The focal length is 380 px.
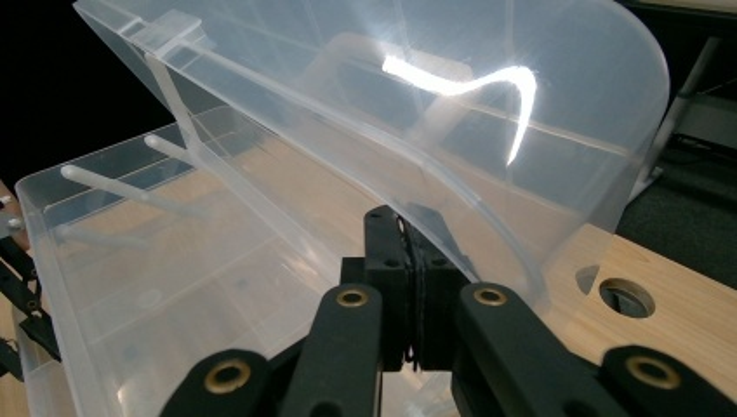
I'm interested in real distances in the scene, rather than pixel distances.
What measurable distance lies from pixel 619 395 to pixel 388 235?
0.184ft

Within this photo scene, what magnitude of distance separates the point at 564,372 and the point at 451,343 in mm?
30

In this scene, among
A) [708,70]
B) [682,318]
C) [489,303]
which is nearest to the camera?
[489,303]

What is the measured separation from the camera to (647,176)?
1.50m

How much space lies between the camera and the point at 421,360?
0.270 feet

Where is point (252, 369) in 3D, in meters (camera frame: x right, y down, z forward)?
(-0.017, 0.024, 0.056)

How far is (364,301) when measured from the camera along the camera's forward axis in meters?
0.07

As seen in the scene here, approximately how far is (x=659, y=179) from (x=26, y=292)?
6.434ft

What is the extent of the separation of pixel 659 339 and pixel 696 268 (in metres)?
1.18

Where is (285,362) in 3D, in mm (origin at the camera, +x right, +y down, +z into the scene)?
(-14, 26, 63)

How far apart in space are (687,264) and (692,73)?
0.62 metres

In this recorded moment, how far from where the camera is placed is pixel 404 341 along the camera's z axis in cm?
8.2

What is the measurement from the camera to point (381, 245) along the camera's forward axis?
90 millimetres

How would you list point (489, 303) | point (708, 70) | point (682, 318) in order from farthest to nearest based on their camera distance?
point (708, 70)
point (682, 318)
point (489, 303)

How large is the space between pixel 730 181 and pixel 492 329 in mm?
2076

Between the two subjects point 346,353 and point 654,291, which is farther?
point 654,291

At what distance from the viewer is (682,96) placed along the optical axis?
4.247ft

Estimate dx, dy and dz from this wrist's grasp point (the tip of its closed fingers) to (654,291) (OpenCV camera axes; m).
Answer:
(0.283, 0.078, 0.269)

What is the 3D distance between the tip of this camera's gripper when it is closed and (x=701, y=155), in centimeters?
215.7

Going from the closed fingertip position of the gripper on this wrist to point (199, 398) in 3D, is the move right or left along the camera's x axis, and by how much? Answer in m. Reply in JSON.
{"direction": "left", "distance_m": 0.031}

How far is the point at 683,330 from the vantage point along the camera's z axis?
1.139 feet

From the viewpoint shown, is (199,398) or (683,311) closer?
(199,398)

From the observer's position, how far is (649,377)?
0.175 ft

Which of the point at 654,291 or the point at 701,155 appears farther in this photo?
the point at 701,155

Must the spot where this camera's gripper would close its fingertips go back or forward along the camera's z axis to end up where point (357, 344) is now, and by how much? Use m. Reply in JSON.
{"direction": "back", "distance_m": 0.053}

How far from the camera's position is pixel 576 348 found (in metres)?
0.34

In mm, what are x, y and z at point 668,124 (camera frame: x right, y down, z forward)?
(1096, -307, 1367)
